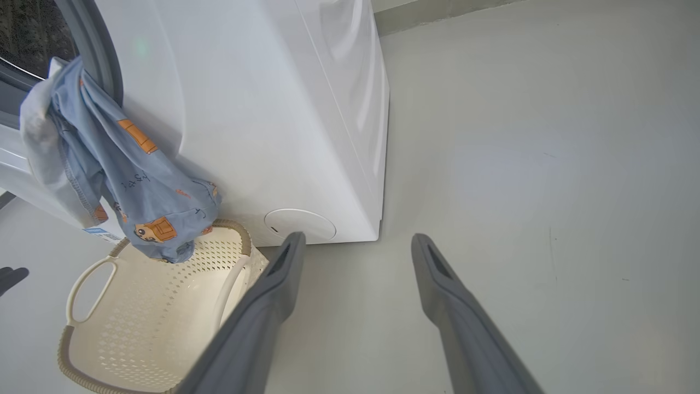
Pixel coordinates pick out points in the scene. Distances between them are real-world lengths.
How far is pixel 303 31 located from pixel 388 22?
706 mm

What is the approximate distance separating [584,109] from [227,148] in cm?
56.3

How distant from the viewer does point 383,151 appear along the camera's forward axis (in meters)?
0.510

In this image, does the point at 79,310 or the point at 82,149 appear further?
the point at 79,310

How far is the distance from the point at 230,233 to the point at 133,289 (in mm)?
227

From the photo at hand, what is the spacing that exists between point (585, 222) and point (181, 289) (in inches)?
26.49

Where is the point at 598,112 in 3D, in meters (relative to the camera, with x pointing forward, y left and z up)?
(0.434, -0.414, 0.142)

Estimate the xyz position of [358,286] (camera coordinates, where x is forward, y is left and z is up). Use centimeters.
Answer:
(40.5, -1.2, -13.5)

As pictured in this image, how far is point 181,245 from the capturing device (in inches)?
15.70

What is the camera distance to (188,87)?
218 mm

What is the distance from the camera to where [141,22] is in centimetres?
19.2

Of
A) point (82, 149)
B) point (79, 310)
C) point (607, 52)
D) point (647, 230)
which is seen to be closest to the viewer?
point (82, 149)

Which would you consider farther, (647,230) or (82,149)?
(647,230)

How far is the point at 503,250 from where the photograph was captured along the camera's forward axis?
1.199 feet

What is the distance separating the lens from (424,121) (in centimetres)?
56.0

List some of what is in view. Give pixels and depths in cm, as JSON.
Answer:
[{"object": "clothes", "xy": [137, 181], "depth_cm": 30.4}, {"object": "round service cover", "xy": [299, 224], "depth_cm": 39.1}]

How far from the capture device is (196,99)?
0.746ft

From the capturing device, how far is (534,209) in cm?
38.2
